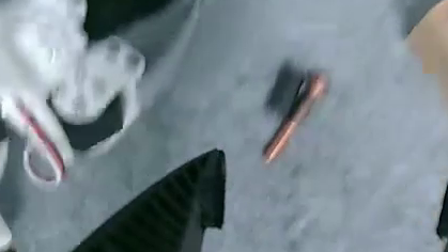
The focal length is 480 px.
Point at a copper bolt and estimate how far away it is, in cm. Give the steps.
Pixel: (286, 131)
Endpoints: (266, 162), (324, 75)
Size in the image = √((324 − 266)² + (162 − 75)²) = 105 px
Actual size ≈ 7.9 cm
Distance from the camera = focal length × actual size / size in the image = 480 × 7.9 / 105 = 36.1 cm
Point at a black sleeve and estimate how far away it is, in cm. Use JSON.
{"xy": [283, 88], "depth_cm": 35.8}
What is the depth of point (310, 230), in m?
0.324
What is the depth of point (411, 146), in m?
0.350
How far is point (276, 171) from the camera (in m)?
0.336
